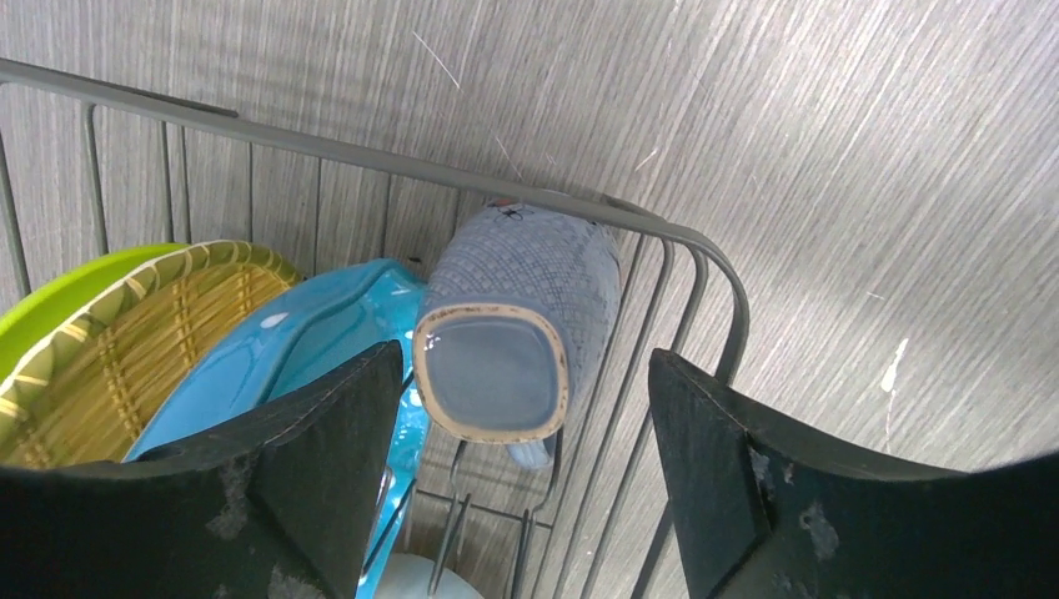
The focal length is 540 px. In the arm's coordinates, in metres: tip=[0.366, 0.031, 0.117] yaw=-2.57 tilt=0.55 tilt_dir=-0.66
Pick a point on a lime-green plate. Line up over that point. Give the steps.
Lime-green plate: pixel (53, 302)
Spot straight below the gripper: (521, 362)
Error right in the picture ≈ -0.146 m
Error up in the picture ≈ 0.010 m
Picture right, in the arm's axes = (cos(yaw), sin(yaw)) = (cos(-2.57), sin(-2.57)) = (-0.841, -0.541)
Picture up, in the arm's axes = (-sin(yaw), cos(yaw)) = (0.541, -0.841)
Move = error right * picture right + error up * picture up = -0.146 * (-0.841, -0.541) + 0.010 * (0.541, -0.841) = (0.128, 0.071) m
New position = tip + move = (0.366, 0.031) + (0.128, 0.071) = (0.494, 0.102) m
Length of the move = sqrt(0.128^2 + 0.071^2) = 0.146 m
Lined up before the move (within 0.02 m)? 0.146 >= 0.02, so no
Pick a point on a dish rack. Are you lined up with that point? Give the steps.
Dish rack: pixel (369, 159)
Spot straight below the gripper: (521, 362)
Error right in the picture ≈ -0.091 m
Error up in the picture ≈ 0.042 m
Picture right, in the arm's axes = (cos(yaw), sin(yaw)) = (cos(-2.57), sin(-2.57)) = (-0.841, -0.541)
Picture up, in the arm's axes = (-sin(yaw), cos(yaw)) = (0.541, -0.841)
Move = error right * picture right + error up * picture up = -0.091 * (-0.841, -0.541) + 0.042 * (0.541, -0.841) = (0.099, 0.014) m
New position = tip + move = (0.366, 0.031) + (0.099, 0.014) = (0.465, 0.045) m
Length of the move = sqrt(0.099^2 + 0.014^2) = 0.100 m
Lined up (within 0.02 m)? 0.100 >= 0.02, so no
